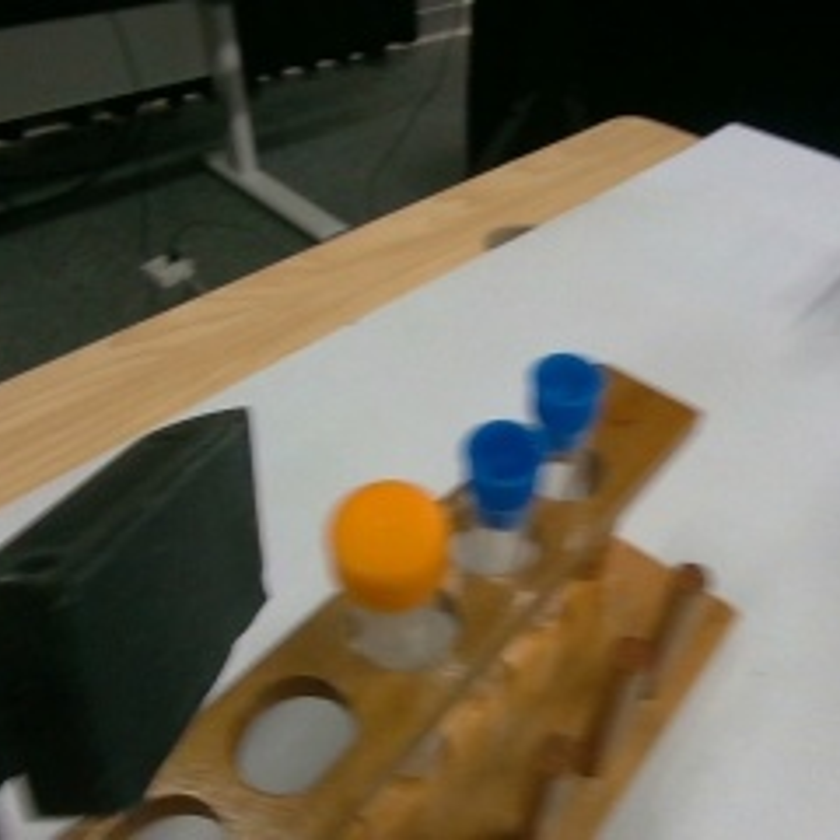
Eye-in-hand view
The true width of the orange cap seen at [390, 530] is 1.8 cm.
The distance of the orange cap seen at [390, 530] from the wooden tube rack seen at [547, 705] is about 12.0 cm.
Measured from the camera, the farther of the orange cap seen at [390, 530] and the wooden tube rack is the wooden tube rack.
